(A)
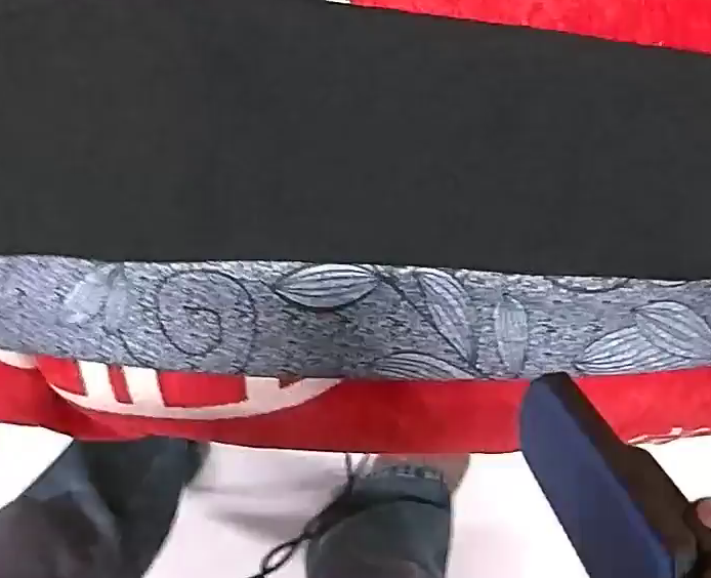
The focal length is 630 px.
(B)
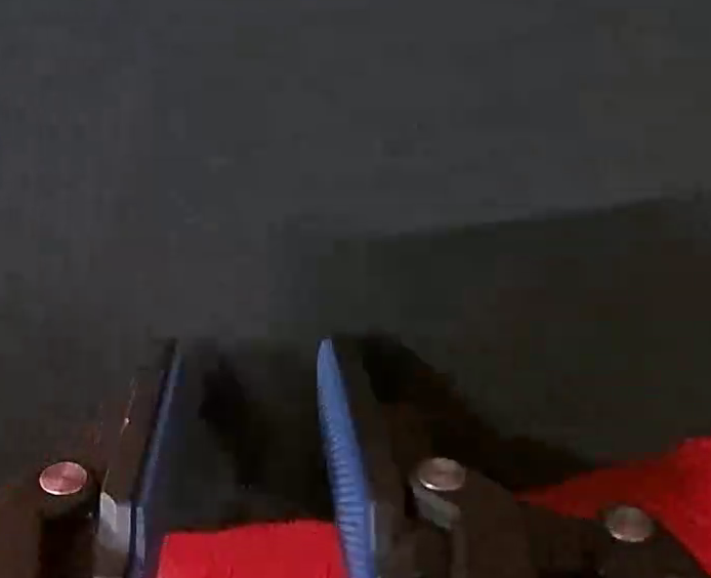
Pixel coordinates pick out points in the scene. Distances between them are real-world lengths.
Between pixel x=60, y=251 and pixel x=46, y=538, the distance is 12 cm.
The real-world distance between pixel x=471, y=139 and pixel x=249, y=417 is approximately 8 cm.
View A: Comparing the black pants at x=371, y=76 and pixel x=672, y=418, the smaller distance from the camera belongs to the black pants at x=371, y=76.
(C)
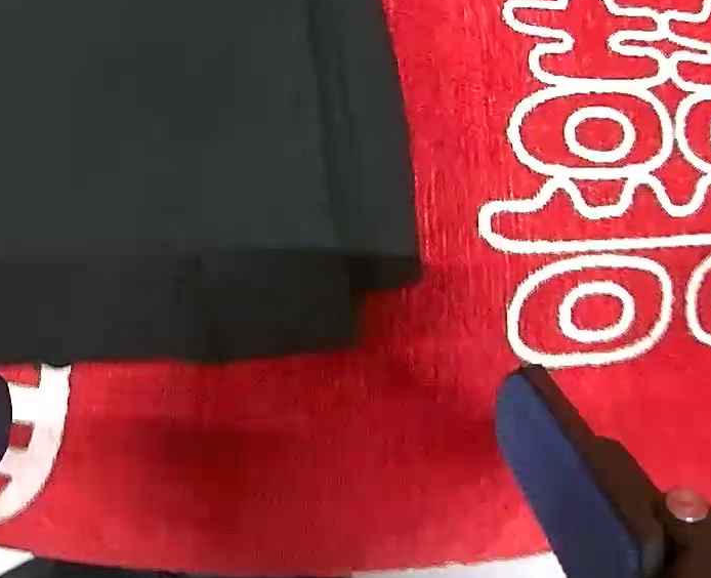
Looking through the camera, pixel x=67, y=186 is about 18 cm away.
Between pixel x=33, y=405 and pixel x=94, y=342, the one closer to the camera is pixel x=94, y=342.
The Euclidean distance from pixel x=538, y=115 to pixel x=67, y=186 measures 19 cm.
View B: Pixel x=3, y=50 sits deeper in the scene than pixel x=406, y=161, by 5 cm.
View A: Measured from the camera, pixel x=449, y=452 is 36 cm away.
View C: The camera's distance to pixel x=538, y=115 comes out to 25 cm.
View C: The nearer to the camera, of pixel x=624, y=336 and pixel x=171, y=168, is pixel x=171, y=168.
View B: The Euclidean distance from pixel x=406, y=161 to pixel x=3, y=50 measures 15 cm.
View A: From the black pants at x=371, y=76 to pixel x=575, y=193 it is 11 cm.
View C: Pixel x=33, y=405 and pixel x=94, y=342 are 9 cm apart.
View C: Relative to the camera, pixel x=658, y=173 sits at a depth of 26 cm.
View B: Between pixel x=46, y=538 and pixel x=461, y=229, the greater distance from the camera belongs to pixel x=461, y=229.
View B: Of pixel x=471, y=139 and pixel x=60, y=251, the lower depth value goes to pixel x=471, y=139.
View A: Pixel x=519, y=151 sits 28 cm from the camera.
